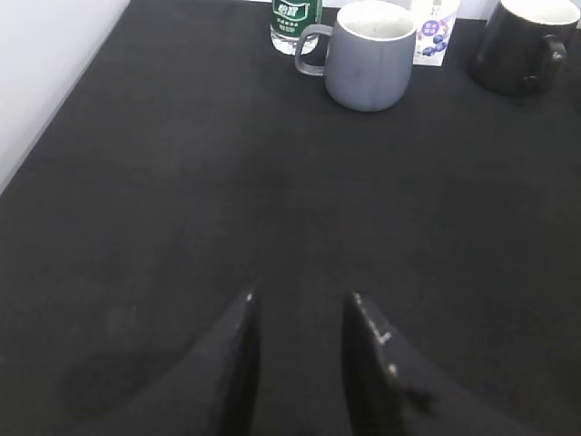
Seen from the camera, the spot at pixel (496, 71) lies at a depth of 19.5 inches.
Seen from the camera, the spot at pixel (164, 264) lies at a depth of 13.1 inches.
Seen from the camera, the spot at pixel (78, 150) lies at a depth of 16.2 inches.
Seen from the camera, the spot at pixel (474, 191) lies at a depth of 15.7 inches.
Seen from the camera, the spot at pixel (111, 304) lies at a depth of 12.2 inches.
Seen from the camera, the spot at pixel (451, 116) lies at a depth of 18.5 inches.
